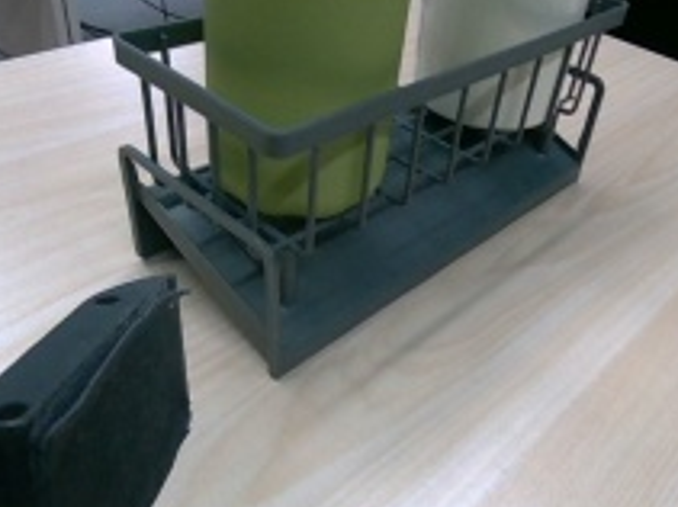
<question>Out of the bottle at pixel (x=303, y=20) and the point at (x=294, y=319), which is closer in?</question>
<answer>The nearer one is the bottle at pixel (x=303, y=20).</answer>
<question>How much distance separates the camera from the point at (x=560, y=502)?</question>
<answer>About 23.1 cm from the camera.</answer>
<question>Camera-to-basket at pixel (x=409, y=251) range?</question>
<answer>30.8 cm from the camera.</answer>
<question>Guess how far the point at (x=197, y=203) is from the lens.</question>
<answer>That's 25.0 cm.</answer>
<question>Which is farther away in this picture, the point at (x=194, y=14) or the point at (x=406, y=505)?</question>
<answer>The point at (x=194, y=14) is farther.</answer>
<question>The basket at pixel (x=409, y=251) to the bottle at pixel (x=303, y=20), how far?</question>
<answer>~12.5 cm</answer>
